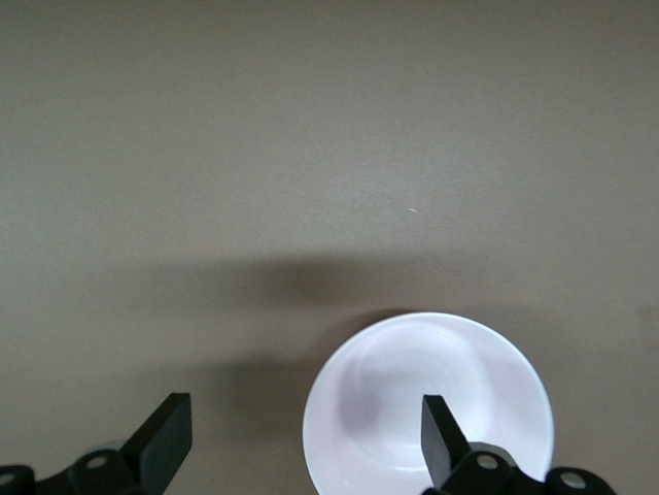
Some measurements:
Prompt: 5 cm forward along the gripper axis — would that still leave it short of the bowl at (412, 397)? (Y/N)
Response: Y

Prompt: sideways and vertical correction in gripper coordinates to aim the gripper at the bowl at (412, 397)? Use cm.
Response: right: 5.7 cm, down: 2.9 cm

